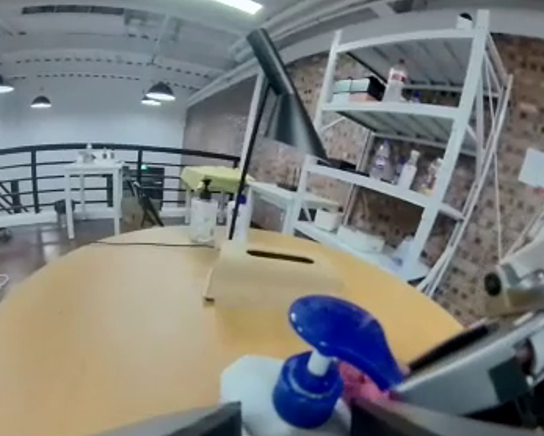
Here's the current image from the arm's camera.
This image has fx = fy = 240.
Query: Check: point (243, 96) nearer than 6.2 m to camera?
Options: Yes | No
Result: Yes
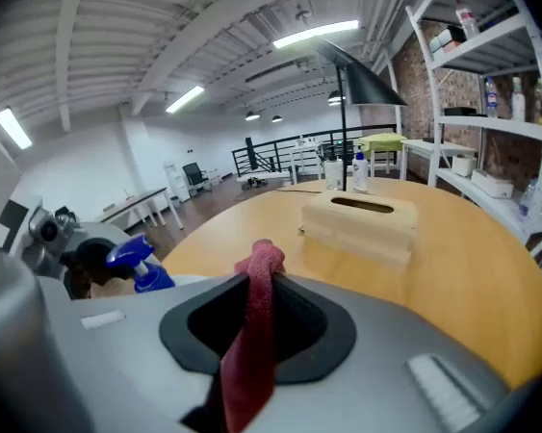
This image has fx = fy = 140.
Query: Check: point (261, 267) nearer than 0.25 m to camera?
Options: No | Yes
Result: Yes
